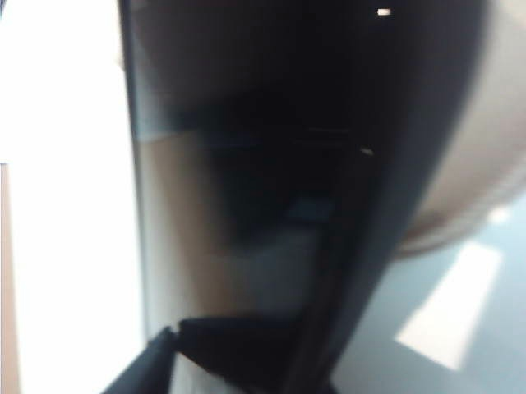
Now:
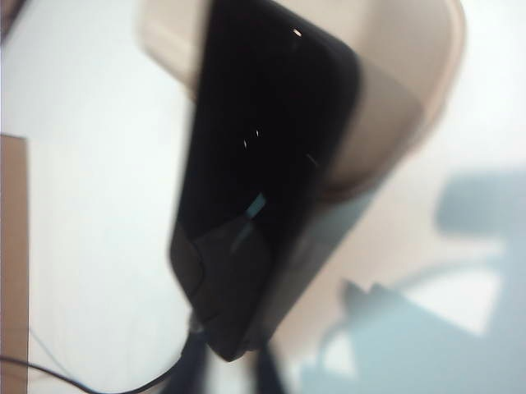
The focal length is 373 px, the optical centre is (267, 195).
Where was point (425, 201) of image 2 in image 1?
out of view
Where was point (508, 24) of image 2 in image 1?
out of view
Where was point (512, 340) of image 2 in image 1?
out of view
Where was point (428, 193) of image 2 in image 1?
out of view
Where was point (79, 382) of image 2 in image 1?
out of view
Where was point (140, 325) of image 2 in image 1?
out of view
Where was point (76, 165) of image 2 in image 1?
[41, 205]
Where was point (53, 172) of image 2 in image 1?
[21, 214]
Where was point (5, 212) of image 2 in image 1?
out of view
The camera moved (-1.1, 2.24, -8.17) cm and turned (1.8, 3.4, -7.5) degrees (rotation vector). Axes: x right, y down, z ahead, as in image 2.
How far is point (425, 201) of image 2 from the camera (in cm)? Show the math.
Match in image 1: out of view, so can't triangulate
Depth ≈ 16.4 cm
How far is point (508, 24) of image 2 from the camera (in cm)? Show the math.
Match in image 1: out of view, so can't triangulate
Depth ≈ 14.9 cm
